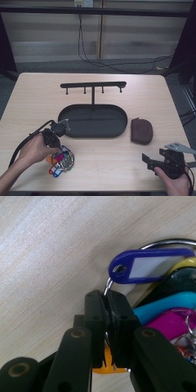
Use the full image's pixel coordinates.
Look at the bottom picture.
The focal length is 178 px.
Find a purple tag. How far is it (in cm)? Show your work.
Location: (150, 265)
Edges: (151, 249), (152, 282)
Size in pixels = √((152 - 151)² + (282 - 249)²) = 33 px
True size ≈ 1.7 cm
Distance = focal length × true size / size in pixels = 178 × 1.7 / 33 = 9.2 cm
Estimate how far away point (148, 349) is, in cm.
6.1
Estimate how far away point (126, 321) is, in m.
0.07
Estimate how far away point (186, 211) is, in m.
0.10
